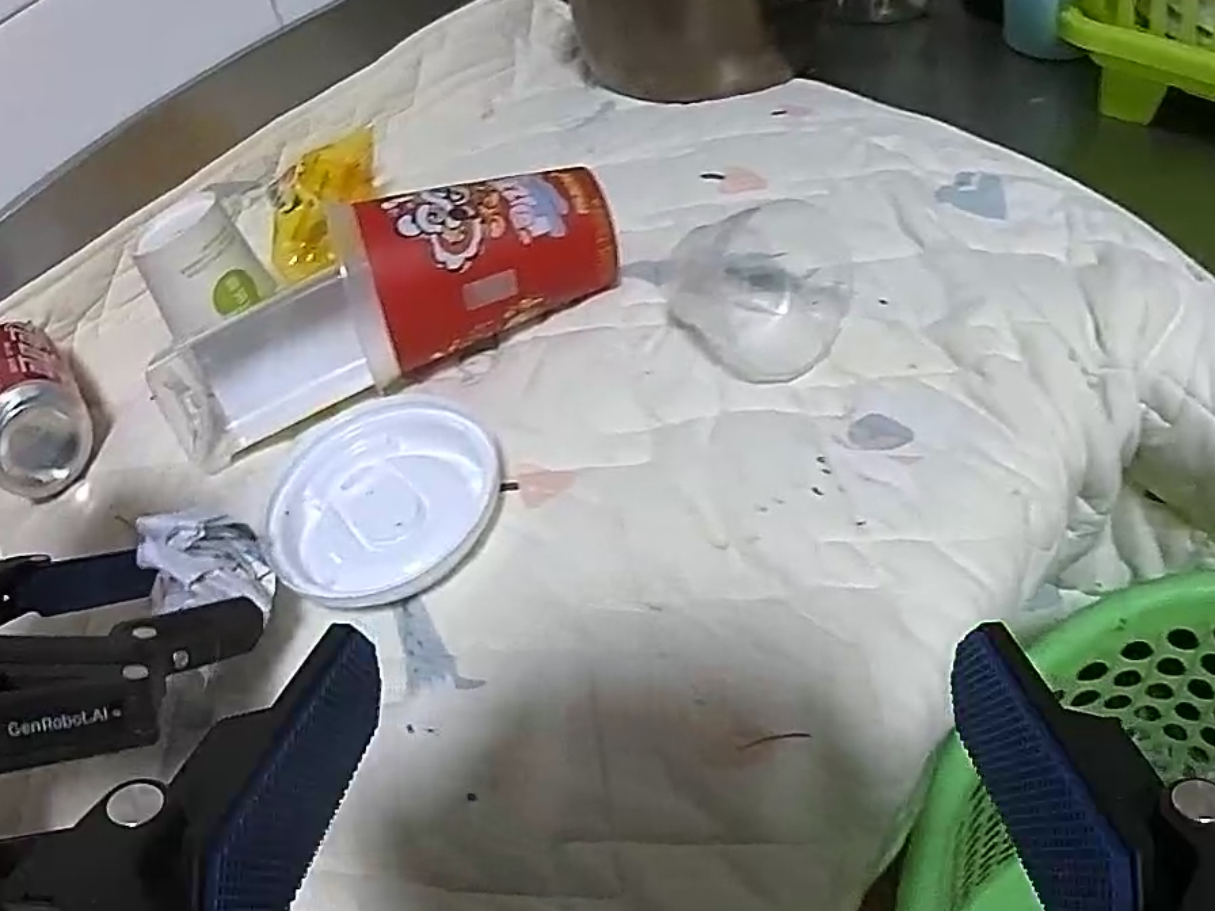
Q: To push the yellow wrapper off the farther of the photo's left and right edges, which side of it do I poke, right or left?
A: left
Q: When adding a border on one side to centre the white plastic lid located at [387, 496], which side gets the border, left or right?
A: left
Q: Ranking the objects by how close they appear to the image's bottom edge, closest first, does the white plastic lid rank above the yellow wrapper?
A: yes
